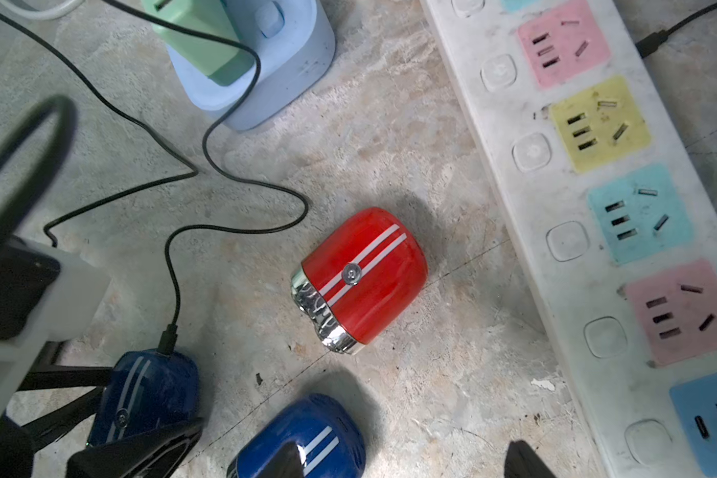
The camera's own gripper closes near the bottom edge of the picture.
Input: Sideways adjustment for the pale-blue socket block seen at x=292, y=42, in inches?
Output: Approximately 2.5 in to the left.
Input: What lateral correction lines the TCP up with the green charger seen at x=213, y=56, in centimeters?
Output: Something like 9.9 cm to the left.
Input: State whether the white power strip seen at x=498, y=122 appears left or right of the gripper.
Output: Should be right.
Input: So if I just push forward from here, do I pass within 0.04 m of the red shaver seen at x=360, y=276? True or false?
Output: True
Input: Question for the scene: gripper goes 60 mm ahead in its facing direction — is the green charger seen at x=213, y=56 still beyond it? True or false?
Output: True
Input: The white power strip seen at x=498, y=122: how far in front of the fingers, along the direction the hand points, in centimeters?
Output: It's 11.9 cm.
